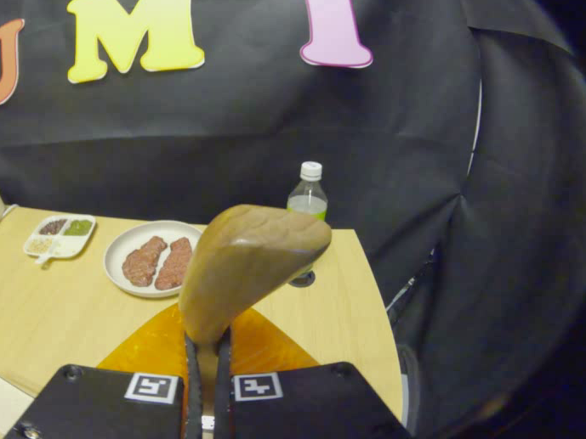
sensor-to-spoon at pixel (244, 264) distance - 7.4cm.
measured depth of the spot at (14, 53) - 27.3cm.
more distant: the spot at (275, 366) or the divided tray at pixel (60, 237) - The divided tray at pixel (60, 237).
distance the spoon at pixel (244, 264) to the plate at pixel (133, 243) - 48.1cm.
